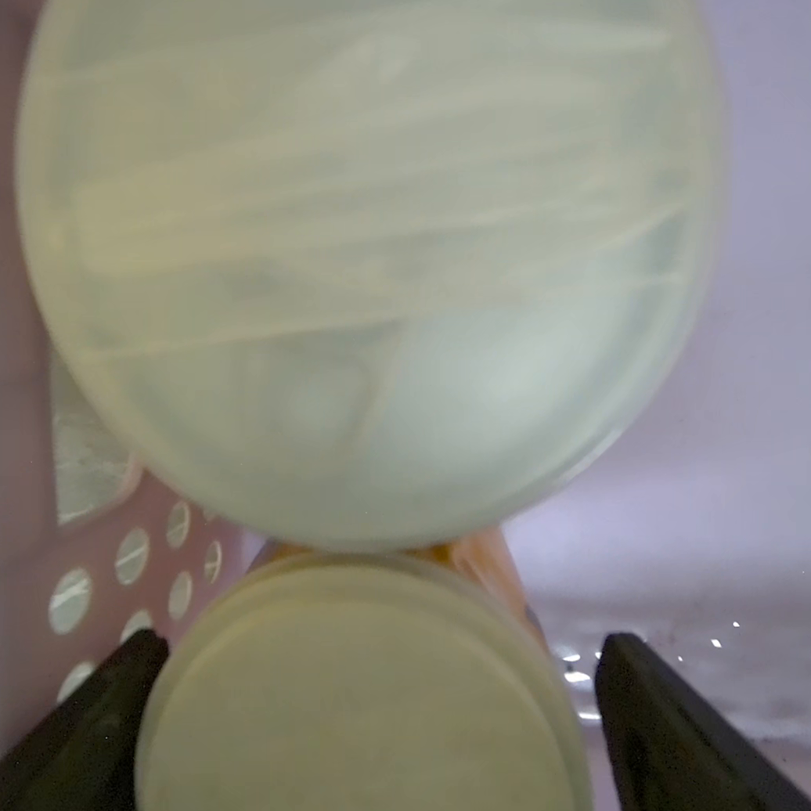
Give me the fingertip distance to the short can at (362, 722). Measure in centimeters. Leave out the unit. 2.8
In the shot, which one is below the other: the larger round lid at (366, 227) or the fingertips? the fingertips
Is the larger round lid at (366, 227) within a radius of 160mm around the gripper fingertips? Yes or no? yes
